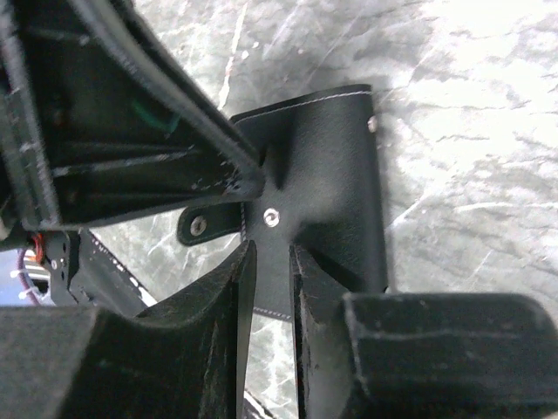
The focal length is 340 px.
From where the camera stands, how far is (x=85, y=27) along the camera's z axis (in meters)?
0.08

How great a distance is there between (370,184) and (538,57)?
0.07 metres

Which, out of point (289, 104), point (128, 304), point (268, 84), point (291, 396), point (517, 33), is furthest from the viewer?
point (128, 304)

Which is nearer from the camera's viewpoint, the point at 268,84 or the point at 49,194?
the point at 49,194

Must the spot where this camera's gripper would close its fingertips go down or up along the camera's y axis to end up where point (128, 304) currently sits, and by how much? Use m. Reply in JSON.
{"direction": "down", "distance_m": 0.068}

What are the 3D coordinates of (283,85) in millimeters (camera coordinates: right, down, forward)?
(-1, -62, 173)

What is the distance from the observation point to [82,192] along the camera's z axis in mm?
113

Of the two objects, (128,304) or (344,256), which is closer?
(344,256)

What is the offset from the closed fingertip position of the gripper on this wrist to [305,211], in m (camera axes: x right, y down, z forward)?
(0.012, -0.015, 0.005)

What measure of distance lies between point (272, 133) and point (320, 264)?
65 millimetres

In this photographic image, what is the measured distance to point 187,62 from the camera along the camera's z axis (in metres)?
0.21

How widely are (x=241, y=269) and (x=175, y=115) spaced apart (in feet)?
0.18

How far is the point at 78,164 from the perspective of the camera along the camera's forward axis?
0.351ft

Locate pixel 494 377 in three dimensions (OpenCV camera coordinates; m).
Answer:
(0.018, 0.015, 0.029)

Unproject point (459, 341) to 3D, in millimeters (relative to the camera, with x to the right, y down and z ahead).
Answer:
(16, 12, 31)

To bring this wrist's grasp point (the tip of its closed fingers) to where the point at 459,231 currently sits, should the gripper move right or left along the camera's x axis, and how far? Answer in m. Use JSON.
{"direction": "right", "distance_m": 0.073}

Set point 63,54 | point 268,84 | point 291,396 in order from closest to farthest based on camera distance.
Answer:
point 63,54 < point 268,84 < point 291,396

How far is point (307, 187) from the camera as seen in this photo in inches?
6.01

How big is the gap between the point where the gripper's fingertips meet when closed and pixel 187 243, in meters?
0.05

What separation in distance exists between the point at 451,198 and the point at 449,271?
1.19 inches

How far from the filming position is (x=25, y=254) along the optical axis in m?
0.43

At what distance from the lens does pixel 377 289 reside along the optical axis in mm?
143

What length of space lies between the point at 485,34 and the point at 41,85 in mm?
143

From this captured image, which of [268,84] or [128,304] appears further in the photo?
[128,304]

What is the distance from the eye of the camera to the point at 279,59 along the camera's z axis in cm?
17.2

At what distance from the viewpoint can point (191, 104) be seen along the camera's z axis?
0.363 ft

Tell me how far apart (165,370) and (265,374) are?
0.18m
